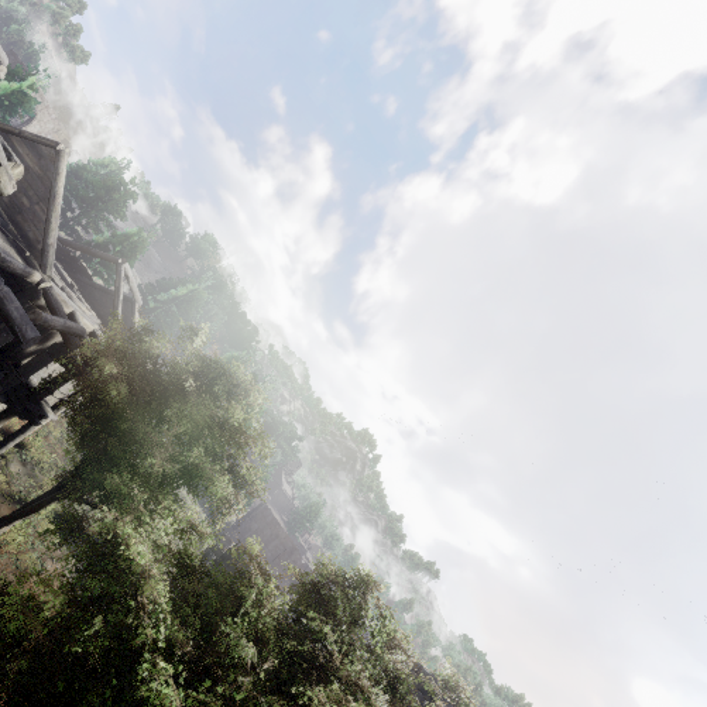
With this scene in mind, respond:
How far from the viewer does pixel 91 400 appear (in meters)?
13.6

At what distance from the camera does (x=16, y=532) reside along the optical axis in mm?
14173

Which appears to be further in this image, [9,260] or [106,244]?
[106,244]

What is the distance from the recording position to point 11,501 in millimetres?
15253

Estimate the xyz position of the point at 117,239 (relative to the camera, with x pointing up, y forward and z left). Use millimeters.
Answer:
(8842, 32978, 18573)

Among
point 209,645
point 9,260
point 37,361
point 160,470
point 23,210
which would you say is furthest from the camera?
point 23,210

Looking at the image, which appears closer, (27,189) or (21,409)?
(21,409)

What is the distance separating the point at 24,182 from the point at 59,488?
11.1 m

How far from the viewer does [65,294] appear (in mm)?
17293

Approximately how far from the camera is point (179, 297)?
4422 cm

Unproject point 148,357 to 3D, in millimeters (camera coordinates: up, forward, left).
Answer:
(-123, 15113, 7316)

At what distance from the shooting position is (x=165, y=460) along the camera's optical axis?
41.3 feet

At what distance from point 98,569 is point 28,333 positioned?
28.7 feet

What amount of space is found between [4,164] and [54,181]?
943cm

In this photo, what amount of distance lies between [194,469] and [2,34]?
87792 mm

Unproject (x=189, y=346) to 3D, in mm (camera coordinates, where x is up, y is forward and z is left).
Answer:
(302, 16985, 6581)

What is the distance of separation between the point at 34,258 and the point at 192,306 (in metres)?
30.7

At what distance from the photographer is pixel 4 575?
1300 cm

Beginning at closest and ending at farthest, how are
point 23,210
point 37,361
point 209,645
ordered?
point 209,645, point 37,361, point 23,210

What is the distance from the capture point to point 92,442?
12.4 metres

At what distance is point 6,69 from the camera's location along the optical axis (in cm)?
2399

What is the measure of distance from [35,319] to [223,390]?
5.87 metres

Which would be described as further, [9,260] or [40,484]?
[40,484]
